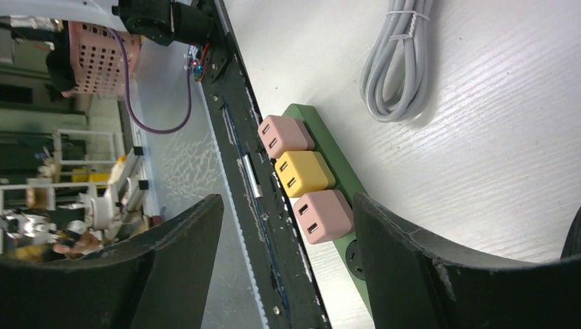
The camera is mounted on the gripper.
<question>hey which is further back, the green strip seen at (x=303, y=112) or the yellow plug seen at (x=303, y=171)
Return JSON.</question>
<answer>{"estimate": "green strip"}</answer>
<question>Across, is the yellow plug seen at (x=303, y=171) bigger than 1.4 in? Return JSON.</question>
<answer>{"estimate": true}</answer>
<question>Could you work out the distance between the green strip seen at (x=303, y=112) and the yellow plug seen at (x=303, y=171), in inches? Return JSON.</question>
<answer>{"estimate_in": 3.6}</answer>
